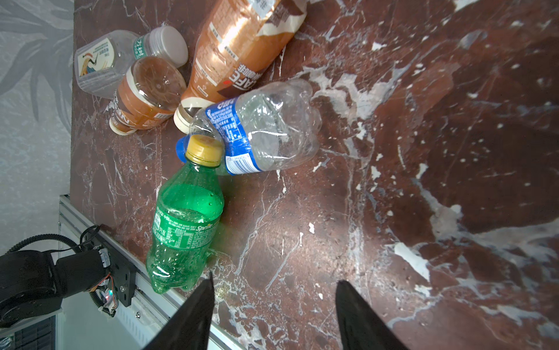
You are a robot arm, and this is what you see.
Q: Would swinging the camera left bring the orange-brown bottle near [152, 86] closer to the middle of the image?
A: yes
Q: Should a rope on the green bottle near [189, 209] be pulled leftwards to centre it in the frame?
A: no
